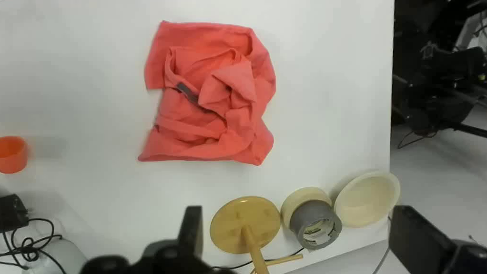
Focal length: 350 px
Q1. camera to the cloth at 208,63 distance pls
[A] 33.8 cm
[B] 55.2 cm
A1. [B]

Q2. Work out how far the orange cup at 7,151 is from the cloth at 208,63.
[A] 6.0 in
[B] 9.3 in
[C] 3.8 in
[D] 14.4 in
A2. [D]

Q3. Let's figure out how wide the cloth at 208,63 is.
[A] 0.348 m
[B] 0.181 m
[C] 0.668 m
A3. [B]

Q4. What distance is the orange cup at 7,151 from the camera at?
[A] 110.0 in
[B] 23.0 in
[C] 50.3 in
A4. [B]

